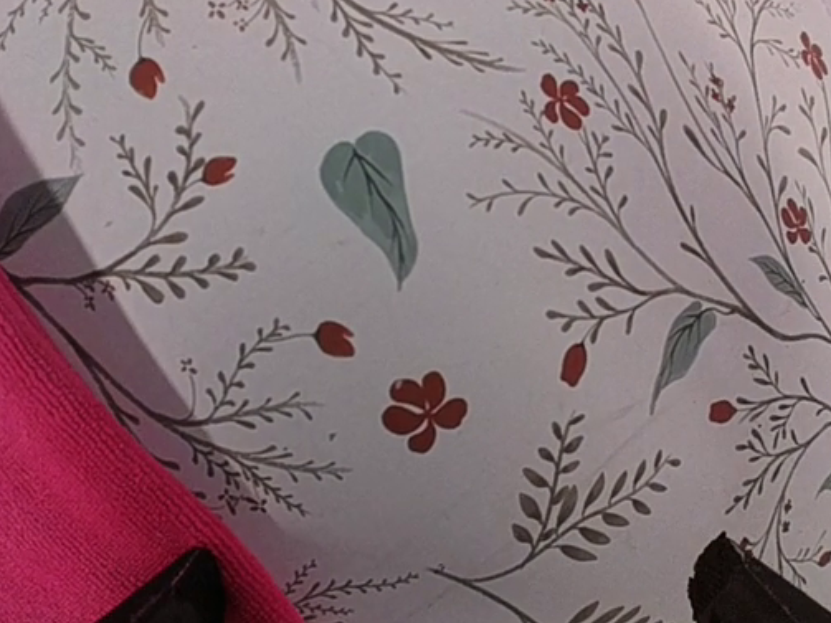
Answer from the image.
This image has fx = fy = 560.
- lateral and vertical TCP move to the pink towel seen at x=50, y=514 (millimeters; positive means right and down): [-74, -17]
